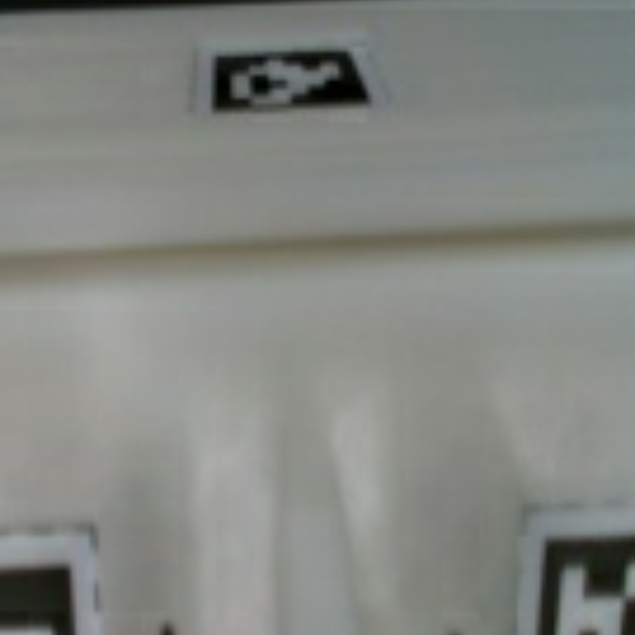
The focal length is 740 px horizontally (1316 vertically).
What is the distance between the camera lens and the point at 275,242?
7.8cm

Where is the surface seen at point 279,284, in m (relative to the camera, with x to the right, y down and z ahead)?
(-0.004, -0.002, 0.078)

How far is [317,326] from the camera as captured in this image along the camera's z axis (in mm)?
80

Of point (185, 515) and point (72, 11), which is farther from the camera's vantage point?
point (72, 11)

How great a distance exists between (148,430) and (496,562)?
0.131ft

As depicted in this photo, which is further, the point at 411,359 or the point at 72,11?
the point at 72,11

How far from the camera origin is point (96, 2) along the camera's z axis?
4.78 inches

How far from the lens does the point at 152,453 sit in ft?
0.266

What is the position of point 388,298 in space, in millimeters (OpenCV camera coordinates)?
(7, -1, 80)

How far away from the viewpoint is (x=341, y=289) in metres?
0.079

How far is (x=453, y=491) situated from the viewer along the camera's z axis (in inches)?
3.37

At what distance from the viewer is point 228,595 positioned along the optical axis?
8.6 cm

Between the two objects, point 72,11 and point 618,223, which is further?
point 72,11

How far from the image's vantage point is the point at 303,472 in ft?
0.273

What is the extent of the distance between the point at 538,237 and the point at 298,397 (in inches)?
1.07

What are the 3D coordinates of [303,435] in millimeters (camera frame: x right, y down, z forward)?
(-2, 7, 82)

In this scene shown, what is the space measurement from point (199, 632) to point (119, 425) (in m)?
0.018

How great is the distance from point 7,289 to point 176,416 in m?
0.019

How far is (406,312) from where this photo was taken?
3.16 inches
